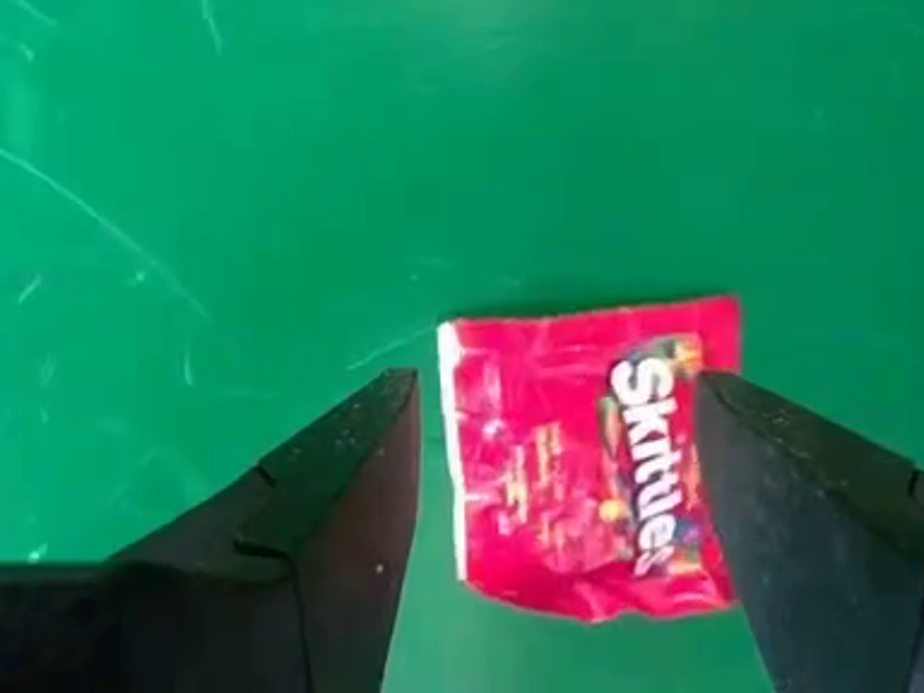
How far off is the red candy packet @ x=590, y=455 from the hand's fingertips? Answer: 87 millimetres
